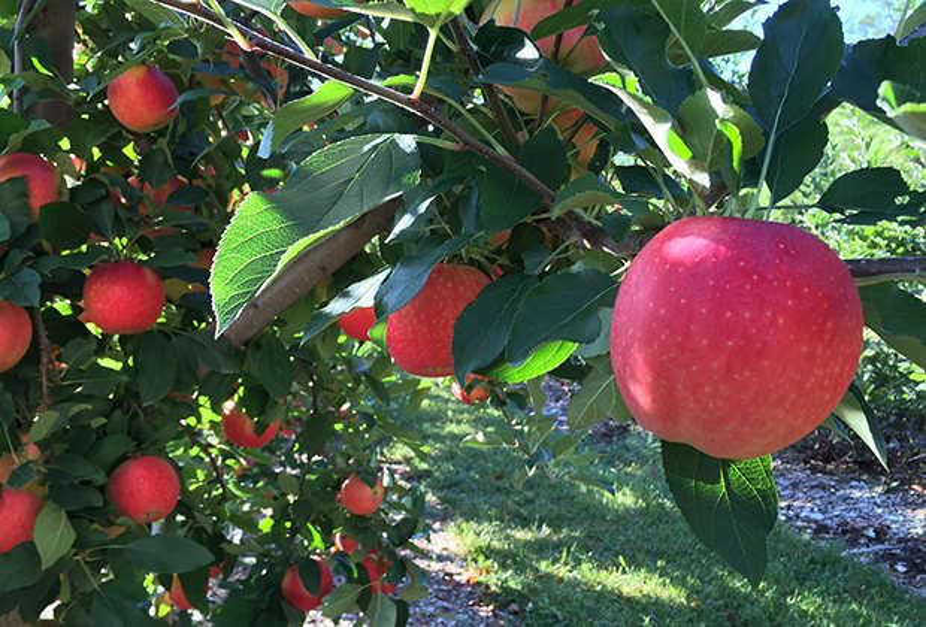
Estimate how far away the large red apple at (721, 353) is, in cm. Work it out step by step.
Endpoints: (608, 337), (862, 337)
Real span ≈ 14.6 cm
Span in the image = 862 - 608 = 254 px
Focal length ≈ 890 px
Depth = focal length * real span / span in the image = 890 * 14.6 / 254 = 51.2 cm
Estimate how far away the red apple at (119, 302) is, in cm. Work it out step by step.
Endpoints: (82, 297), (165, 297)
Real span ≈ 10.7 cm
Span in the image = 165 - 82 = 83 px
Depth = focal length * real span / span in the image = 890 * 10.7 / 83 = 114.7 cm
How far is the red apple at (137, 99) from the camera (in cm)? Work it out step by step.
Endpoints: (106, 96), (178, 96)
Real span ≈ 9.8 cm
Span in the image = 178 - 106 = 72 px
Depth = focal length * real span / span in the image = 890 * 9.8 / 72 = 121.1 cm
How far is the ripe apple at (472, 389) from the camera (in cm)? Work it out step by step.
Endpoints: (451, 389), (490, 389)
Real span ≈ 7.3 cm
Span in the image = 490 - 451 = 39 px
Depth = focal length * real span / span in the image = 890 * 7.3 / 39 = 166.6 cm
